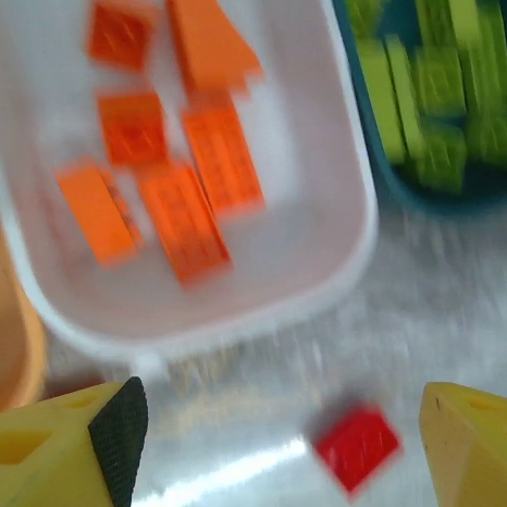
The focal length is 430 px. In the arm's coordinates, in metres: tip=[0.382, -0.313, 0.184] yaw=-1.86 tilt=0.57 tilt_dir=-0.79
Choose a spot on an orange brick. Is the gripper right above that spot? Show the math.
Orange brick: pixel (180, 212)
Spot straight below the gripper: (213, 336)
Gap right in the image ≈ -0.012 m
Gap up in the image ≈ 0.061 m
Image right, in the arm's axes = (cos(yaw), sin(yaw)) = (cos(-1.86), sin(-1.86)) = (-0.285, -0.958)
Image up, in the arm's axes = (-sin(yaw), cos(yaw)) = (0.958, -0.285)
Move = gap right × image right + gap up × image up = -0.012 × (-0.285, -0.958) + 0.061 × (0.958, -0.285) = (0.062, -0.006) m
Target = tip + move = (0.382, -0.313) + (0.062, -0.006) = (0.444, -0.319) m
Distance to move = √(0.062² + (-0.006)²) = 0.062 m
Lined up (within 0.02 m)? 0.062 ≥ 0.02, so no
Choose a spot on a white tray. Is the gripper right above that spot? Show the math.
White tray: pixel (27, 77)
Spot straight below the gripper: (213, 336)
Gap right in the image ≈ -0.089 m
Gap up in the image ≈ 0.128 m
Image right, in the arm's axes = (cos(yaw), sin(yaw)) = (cos(-1.86), sin(-1.86)) = (-0.285, -0.958)
Image up, in the arm's axes = (-sin(yaw), cos(yaw)) = (0.958, -0.285)
Move = gap right × image right + gap up × image up = -0.089 × (-0.285, -0.958) + 0.128 × (0.958, -0.285) = (0.148, 0.049) m
Target = tip + move = (0.382, -0.313) + (0.148, 0.049) = (0.530, -0.264) m
Distance to move = √(0.148² + 0.049²) = 0.156 m
Lined up (within 0.02 m)? 0.156 ≥ 0.02, so no
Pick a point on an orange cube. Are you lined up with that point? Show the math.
Orange cube: pixel (122, 25)
Spot straight below the gripper: (213, 336)
Gap right in the image ≈ -0.043 m
Gap up in the image ≈ 0.154 m
Image right, in the arm's axes = (cos(yaw), sin(yaw)) = (cos(-1.86), sin(-1.86)) = (-0.285, -0.958)
Image up, in the arm's axes = (-sin(yaw), cos(yaw)) = (0.958, -0.285)
Move = gap right × image right + gap up × image up = -0.043 × (-0.285, -0.958) + 0.154 × (0.958, -0.285) = (0.160, -0.003) m
Target = tip + move = (0.382, -0.313) + (0.160, -0.003) = (0.542, -0.316) m
Distance to move = √(0.160² + (-0.003)²) = 0.160 m
Lined up (within 0.02 m)? 0.160 ≥ 0.02, so no
